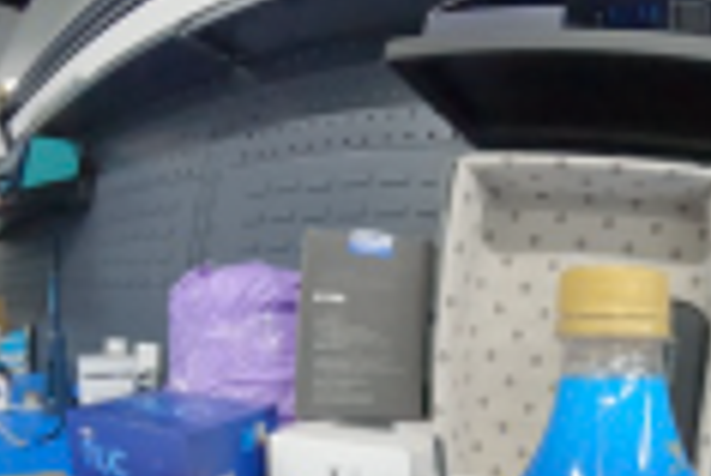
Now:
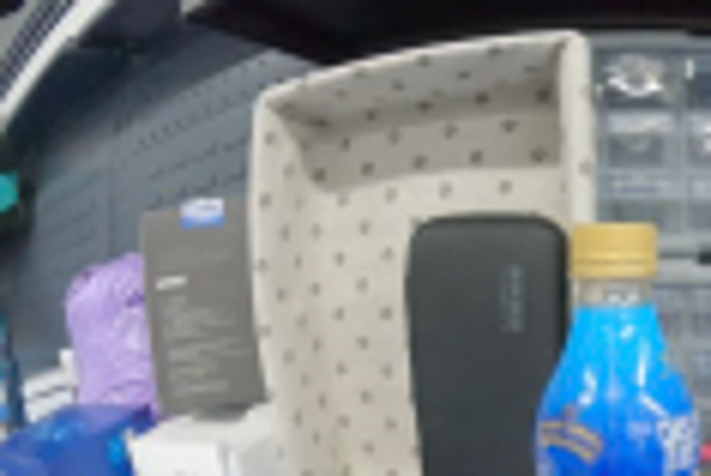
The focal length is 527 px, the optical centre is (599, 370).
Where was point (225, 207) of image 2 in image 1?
[394, 244]
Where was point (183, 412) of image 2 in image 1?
[321, 417]
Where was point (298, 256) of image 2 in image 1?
[468, 300]
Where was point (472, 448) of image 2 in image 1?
hidden
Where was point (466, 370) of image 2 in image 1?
hidden
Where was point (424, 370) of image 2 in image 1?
hidden
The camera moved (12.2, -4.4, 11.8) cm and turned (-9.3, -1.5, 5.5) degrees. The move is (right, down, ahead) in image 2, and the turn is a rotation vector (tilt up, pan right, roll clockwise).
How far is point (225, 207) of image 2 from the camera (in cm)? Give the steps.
In image 1: (394, 244)
Lens distortion: too large to triangulate
Estimated depth ≈ 36.5 cm
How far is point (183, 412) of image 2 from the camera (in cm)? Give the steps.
In image 1: (321, 417)
Lens distortion: too large to triangulate
Estimated depth ≈ 37.7 cm
